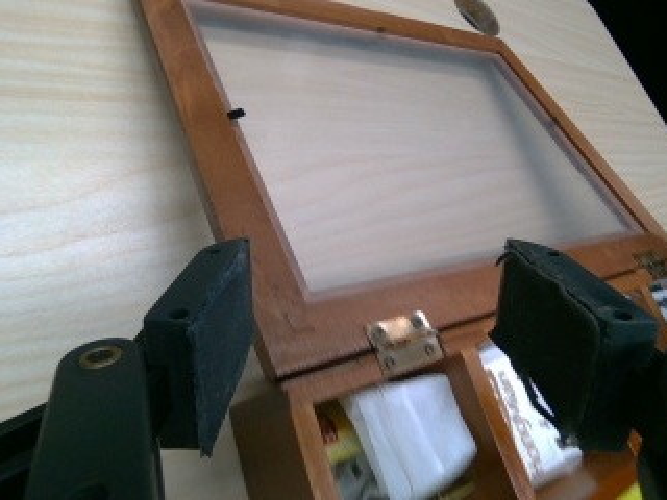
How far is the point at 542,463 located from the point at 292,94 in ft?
0.64

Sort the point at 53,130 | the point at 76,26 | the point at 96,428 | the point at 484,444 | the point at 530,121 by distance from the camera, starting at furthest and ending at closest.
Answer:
the point at 530,121 > the point at 76,26 > the point at 53,130 > the point at 484,444 > the point at 96,428

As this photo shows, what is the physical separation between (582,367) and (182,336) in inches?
2.45

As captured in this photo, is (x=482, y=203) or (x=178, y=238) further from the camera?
(x=482, y=203)

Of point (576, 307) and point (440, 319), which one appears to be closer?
point (576, 307)

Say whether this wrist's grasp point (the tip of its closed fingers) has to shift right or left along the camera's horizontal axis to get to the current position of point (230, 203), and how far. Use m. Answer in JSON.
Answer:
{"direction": "left", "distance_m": 0.044}

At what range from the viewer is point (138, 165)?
0.17 metres

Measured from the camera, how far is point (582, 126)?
378 mm

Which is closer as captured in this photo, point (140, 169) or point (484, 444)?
point (484, 444)

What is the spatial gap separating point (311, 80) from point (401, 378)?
167mm

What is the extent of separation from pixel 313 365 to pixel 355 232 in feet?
0.33

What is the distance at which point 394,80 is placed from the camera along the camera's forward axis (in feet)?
0.91

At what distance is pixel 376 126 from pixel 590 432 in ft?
0.67

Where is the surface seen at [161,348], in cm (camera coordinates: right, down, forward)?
(-2.6, 1.5, 6.8)

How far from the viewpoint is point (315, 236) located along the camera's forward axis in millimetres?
200

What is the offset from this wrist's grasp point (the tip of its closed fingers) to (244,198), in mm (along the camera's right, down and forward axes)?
(-40, -24, 32)

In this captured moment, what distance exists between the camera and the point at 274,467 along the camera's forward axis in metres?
0.12

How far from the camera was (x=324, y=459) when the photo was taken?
110mm

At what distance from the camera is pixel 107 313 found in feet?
0.49

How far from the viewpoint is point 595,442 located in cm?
7.3

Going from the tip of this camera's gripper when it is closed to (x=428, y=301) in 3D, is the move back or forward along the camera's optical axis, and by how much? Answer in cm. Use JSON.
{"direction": "forward", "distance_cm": 3.7}

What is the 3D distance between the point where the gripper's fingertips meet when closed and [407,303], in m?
0.04

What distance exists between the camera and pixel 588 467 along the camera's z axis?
0.17m

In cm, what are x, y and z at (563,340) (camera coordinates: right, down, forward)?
(3.9, 1.5, 7.5)

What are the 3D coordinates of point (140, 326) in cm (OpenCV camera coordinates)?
(-6.4, 2.5, 15.1)

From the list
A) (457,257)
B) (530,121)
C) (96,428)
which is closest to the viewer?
(96,428)

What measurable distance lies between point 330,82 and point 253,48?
1.73 inches
